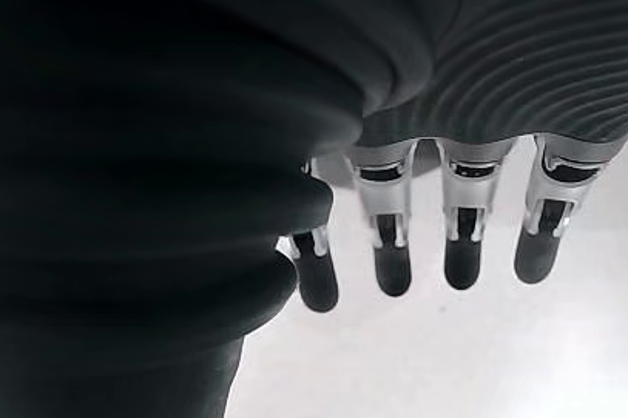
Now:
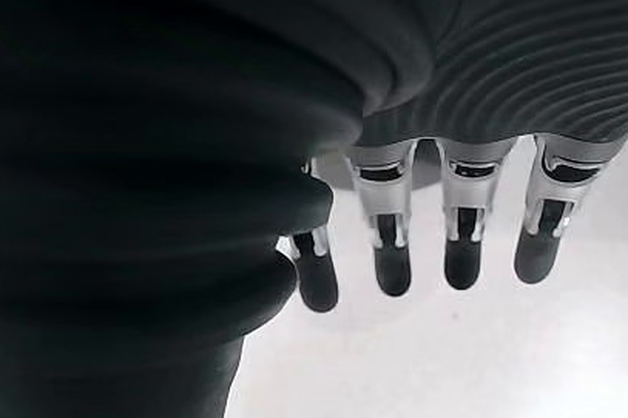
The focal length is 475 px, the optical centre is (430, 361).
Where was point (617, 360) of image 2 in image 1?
[608, 349]
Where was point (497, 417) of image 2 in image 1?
[490, 411]
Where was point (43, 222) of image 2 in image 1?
on the gripper
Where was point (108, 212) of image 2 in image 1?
on the gripper
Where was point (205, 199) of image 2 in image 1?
on the gripper
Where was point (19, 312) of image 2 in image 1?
on the gripper
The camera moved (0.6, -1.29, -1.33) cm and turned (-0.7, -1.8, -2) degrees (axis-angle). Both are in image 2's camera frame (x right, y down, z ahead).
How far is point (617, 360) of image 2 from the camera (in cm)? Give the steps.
Match in image 1: (608, 349)
Lens distortion: small
Corrected for the turn = (608, 349) rotated by (0.7, 1.8, 2) degrees = (626, 350)
Parallax in y = 350 - 360 = -10 px
Pixels from centre = 350 - 361 = -11 px
Depth = (focal length * move down - pixels from centre * move ahead) / parallax = (475 * (-1.29) - (-11) * (-1.33)) / (-10) = (-612.75 - 14.63) / (-10) = -627.38 / (-10) = 62.7 cm
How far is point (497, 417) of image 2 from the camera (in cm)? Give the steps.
Match in image 1: (490, 411)
Lens distortion: small
Corrected for the turn = (490, 411) rotated by (0.7, 1.8, 2) degrees = (503, 408)
Parallax in y = 408 - 417 = -9 px, too small to triangulate
Depth ≈ 61.5 cm
